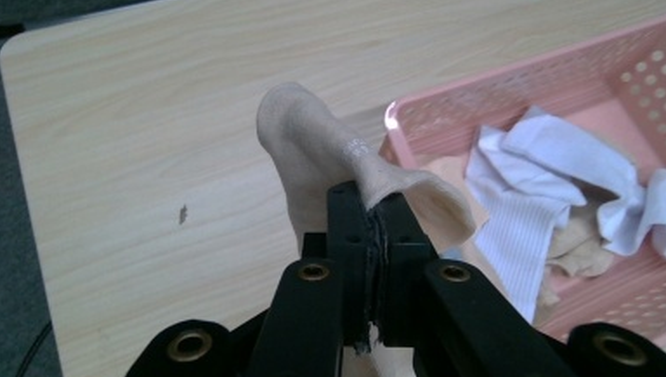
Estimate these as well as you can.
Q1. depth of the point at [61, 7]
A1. 44.2 in

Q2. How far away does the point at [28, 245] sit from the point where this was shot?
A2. 35.2 in

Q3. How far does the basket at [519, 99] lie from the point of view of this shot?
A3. 13.9 in

